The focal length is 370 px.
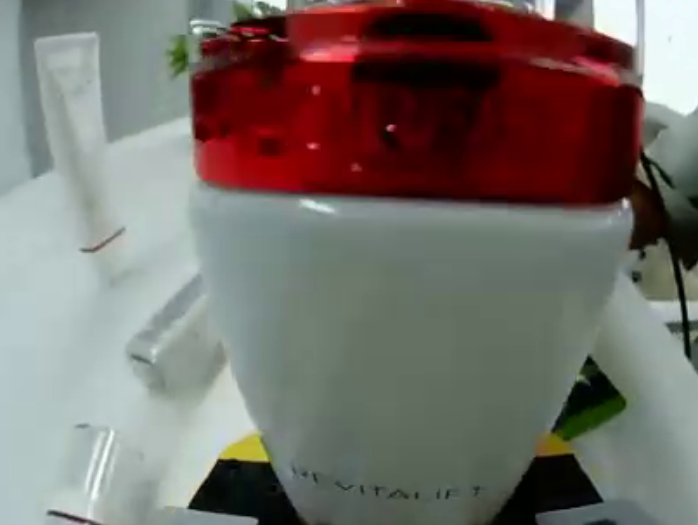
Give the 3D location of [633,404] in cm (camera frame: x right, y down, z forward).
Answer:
(13.5, 7.0, 12.8)

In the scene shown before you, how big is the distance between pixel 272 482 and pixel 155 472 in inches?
3.29

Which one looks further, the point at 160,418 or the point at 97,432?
the point at 160,418

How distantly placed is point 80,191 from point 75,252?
142 mm

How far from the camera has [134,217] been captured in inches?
14.52

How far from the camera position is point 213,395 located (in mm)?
158

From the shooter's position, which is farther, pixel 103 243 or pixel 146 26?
pixel 146 26

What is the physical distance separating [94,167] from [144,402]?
0.169 metres

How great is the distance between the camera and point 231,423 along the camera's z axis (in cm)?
14.4

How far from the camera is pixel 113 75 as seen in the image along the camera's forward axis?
2.204 metres

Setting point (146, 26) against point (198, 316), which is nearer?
point (198, 316)

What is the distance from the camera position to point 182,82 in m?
2.210

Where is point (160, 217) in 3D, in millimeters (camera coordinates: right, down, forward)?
(-207, -48, 362)

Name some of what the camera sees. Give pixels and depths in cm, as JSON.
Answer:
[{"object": "white squeeze tube", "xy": [84, 141], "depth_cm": 19.7}, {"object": "small silver tube", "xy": [174, 335], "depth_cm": 15.4}]

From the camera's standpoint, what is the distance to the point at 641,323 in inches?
6.91

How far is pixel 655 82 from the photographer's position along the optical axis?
1.545 meters

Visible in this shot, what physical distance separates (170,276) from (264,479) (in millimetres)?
214

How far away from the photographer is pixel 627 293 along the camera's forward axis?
203mm
